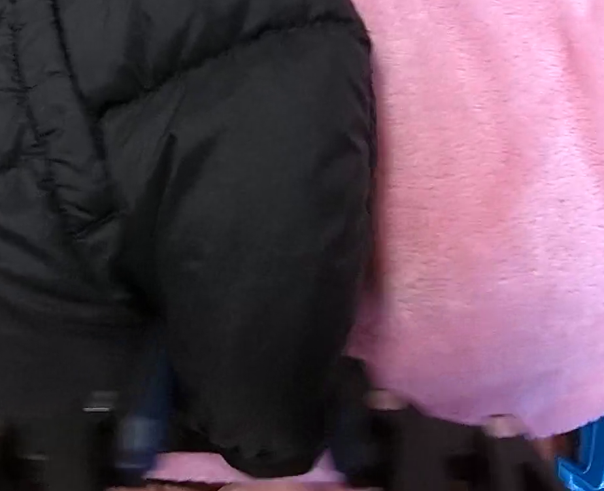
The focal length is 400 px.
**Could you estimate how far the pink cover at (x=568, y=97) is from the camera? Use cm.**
Around 8.9 cm.

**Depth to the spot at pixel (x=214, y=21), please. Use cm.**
Around 8.9 cm.

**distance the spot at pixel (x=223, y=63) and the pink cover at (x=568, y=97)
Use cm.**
Around 9.5 cm.

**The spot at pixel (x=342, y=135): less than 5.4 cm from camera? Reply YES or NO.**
NO.

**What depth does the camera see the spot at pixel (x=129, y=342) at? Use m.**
Around 0.103 m.

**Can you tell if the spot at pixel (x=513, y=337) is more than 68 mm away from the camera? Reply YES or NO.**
YES.

